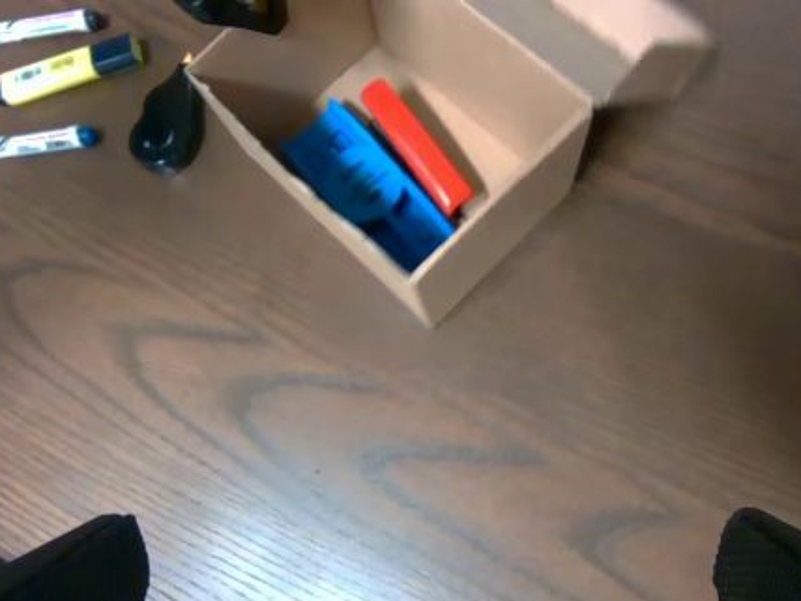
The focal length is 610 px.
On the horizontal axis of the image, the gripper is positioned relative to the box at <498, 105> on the left.
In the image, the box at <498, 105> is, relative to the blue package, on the right.
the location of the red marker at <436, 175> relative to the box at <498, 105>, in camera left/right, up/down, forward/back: 4.0 centimetres left, 4.6 centimetres down and 0.4 centimetres back
